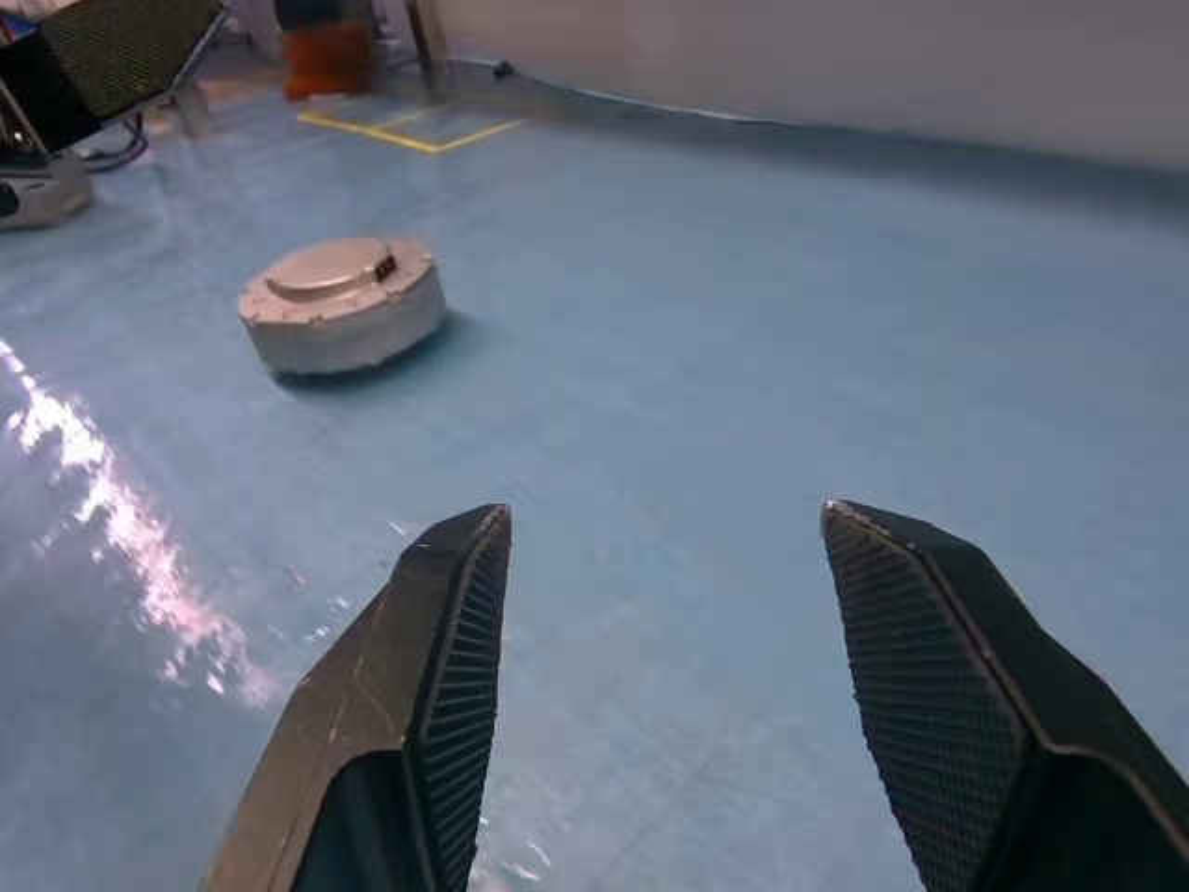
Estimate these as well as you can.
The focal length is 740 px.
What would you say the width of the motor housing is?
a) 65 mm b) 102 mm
b
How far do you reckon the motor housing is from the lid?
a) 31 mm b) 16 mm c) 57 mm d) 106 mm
a
